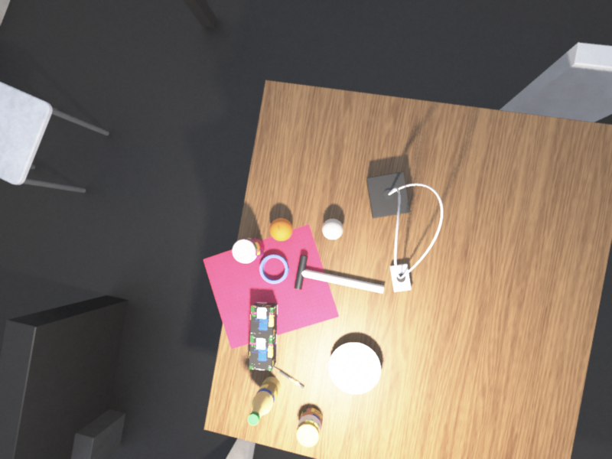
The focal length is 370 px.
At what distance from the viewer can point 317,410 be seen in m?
1.217

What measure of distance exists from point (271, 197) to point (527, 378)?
3.200 feet

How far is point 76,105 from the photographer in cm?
231.9

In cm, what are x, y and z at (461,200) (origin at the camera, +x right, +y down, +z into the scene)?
(48.7, -9.0, 117.3)

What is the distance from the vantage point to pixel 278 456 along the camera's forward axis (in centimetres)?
213.0

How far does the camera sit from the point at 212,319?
2190mm

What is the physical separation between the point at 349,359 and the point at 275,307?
0.295m

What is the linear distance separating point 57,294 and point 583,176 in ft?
8.905

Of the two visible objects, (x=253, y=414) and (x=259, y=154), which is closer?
(x=253, y=414)

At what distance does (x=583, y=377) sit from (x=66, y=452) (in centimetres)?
234.2

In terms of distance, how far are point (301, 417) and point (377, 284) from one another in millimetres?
480

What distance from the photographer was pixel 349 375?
120.7cm

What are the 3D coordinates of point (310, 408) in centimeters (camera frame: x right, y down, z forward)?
(1.4, 58.1, 122.0)

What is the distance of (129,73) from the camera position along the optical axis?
89.61 inches

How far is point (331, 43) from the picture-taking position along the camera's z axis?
2.119m

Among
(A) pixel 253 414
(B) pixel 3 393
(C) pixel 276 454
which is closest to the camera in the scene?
(A) pixel 253 414

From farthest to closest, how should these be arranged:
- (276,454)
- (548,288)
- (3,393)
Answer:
(276,454) → (3,393) → (548,288)

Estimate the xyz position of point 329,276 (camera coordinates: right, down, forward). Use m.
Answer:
(0.075, 0.151, 1.200)

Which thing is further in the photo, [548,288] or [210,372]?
[210,372]

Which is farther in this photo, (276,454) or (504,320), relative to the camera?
(276,454)

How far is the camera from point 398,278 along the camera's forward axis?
1165mm

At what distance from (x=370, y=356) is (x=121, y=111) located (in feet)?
6.738

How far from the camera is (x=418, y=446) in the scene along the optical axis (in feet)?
3.876
